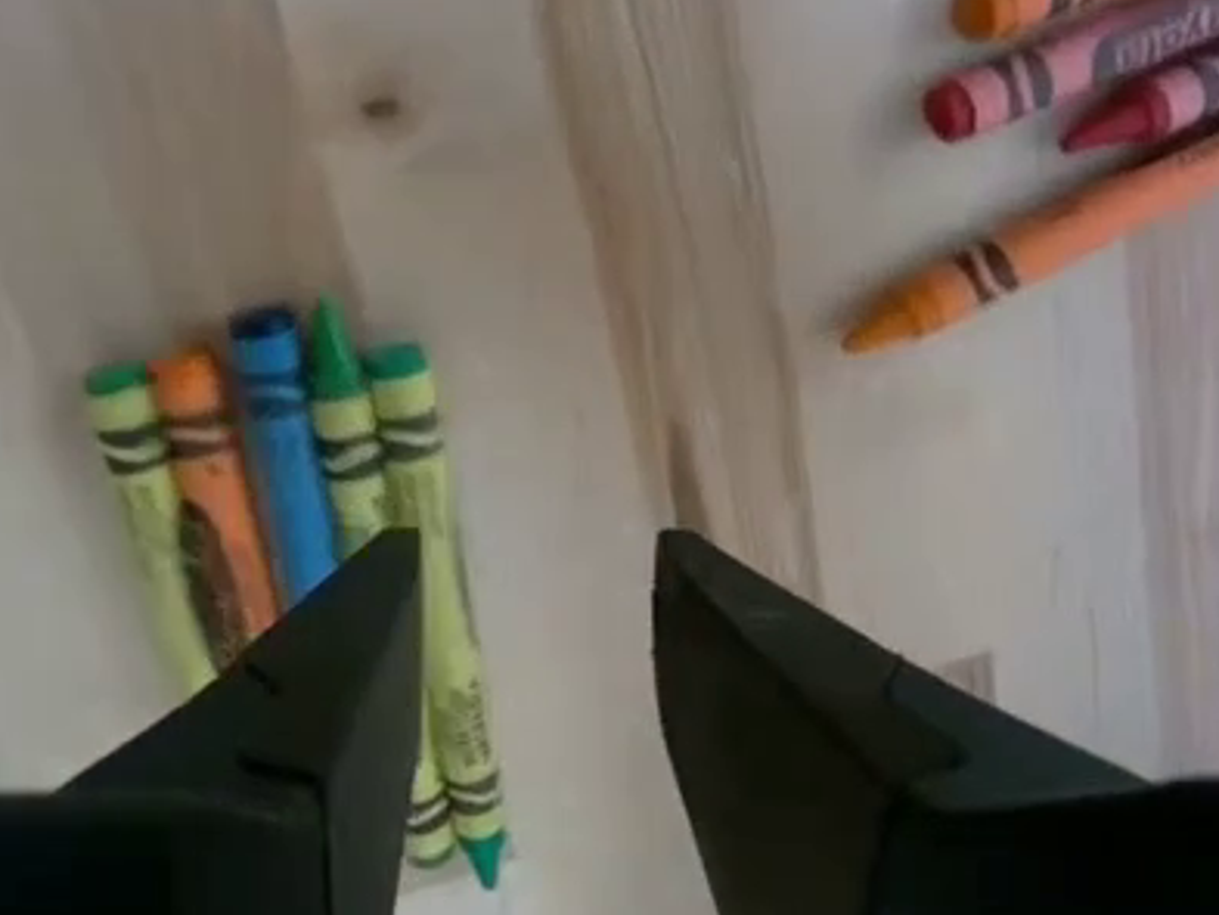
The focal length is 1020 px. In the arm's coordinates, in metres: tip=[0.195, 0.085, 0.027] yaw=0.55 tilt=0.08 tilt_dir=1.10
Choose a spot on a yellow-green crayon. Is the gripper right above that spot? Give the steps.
Yellow-green crayon: pixel (395, 364)
Going straight down, the gripper lands at: (515, 455)
Error right in the picture ≈ -0.018 m
Error up in the picture ≈ 0.015 m
Picture right, in the arm's axes = (cos(yaw), sin(yaw)) = (cos(0.55), sin(0.55)) = (0.853, 0.523)
Picture up, in the arm's axes = (-sin(yaw), cos(yaw)) = (-0.523, 0.853)
Move = error right * picture right + error up * picture up = -0.018 * (0.853, 0.523) + 0.015 * (-0.523, 0.853) = (-0.023, 0.003) m
Target = tip + move = (0.195, 0.085) + (-0.023, 0.003) = (0.172, 0.088) m
Length of the move = sqrt((-0.023)^2 + 0.003^2) = 0.023 m
Lined up (within 0.02 m)? 0.023 >= 0.02, so no
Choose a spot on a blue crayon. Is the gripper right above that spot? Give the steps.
Blue crayon: pixel (265, 333)
Going straight down, the gripper lands at: (515, 455)
Error right in the picture ≈ -0.035 m
Error up in the picture ≈ 0.020 m
Picture right, in the arm's axes = (cos(yaw), sin(yaw)) = (cos(0.55), sin(0.55)) = (0.853, 0.523)
Picture up, in the arm's axes = (-sin(yaw), cos(yaw)) = (-0.523, 0.853)
Move = error right * picture right + error up * picture up = -0.035 * (0.853, 0.523) + 0.020 * (-0.523, 0.853) = (-0.040, -0.001) m
Target = tip + move = (0.195, 0.085) + (-0.040, -0.001) = (0.155, 0.084) m
Length of the move = sqrt((-0.040)^2 + (-0.001)^2) = 0.040 m
Lined up (within 0.02 m)? 0.040 >= 0.02, so no
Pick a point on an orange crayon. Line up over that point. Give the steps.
Orange crayon: pixel (1077, 224)
Going straight down, the gripper lands at: (515, 455)
Error right in the picture ≈ 0.079 m
Error up in the picture ≈ 0.034 m
Picture right, in the arm's axes = (cos(yaw), sin(yaw)) = (cos(0.55), sin(0.55)) = (0.853, 0.523)
Picture up, in the arm's axes = (-sin(yaw), cos(yaw)) = (-0.523, 0.853)
Move = error right * picture right + error up * picture up = 0.079 * (0.853, 0.523) + 0.034 * (-0.523, 0.853) = (0.050, 0.070) m
Target = tip + move = (0.195, 0.085) + (0.050, 0.070) = (0.245, 0.155) m
Length of the move = sqrt(0.050^2 + 0.070^2) = 0.086 m
Lined up before moving (within 0.02 m)? 0.086 >= 0.02, so no
